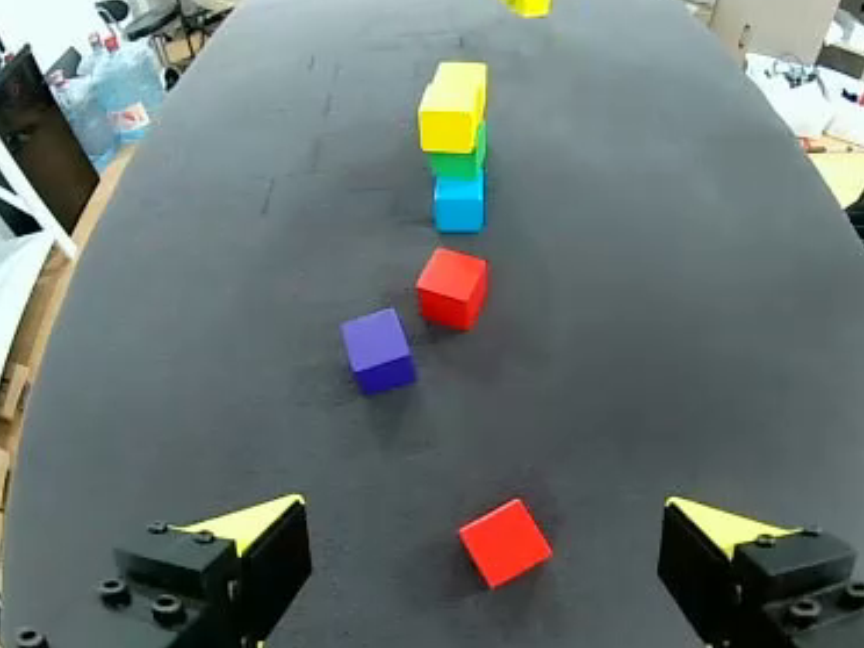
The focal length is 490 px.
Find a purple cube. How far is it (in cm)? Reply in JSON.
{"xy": [375, 337], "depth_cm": 24.5}
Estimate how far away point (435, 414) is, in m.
0.255
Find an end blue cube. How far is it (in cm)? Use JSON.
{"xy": [456, 198], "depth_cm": 29.7}
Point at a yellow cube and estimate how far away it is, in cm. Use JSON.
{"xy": [451, 108], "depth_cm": 25.2}
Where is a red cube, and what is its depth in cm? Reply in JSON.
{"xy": [451, 282], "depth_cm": 26.4}
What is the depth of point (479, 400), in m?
0.260
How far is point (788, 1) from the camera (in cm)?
137.1
